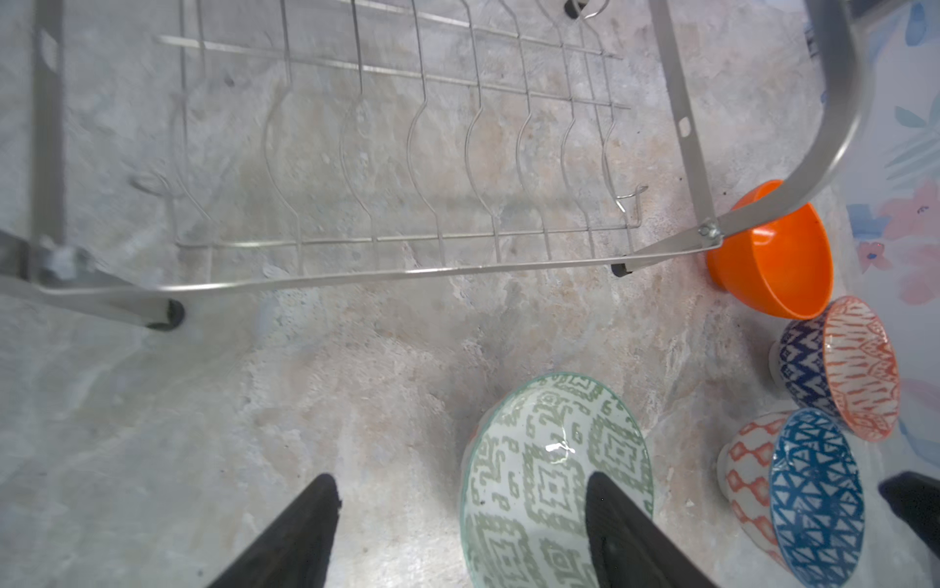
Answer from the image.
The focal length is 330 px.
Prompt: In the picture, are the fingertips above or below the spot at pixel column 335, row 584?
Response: Above.

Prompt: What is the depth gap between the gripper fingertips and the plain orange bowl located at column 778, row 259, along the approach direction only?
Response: 22.6 centimetres.

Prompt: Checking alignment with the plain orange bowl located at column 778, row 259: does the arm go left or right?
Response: Right.

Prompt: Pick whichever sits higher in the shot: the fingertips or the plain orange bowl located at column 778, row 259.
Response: The plain orange bowl located at column 778, row 259.

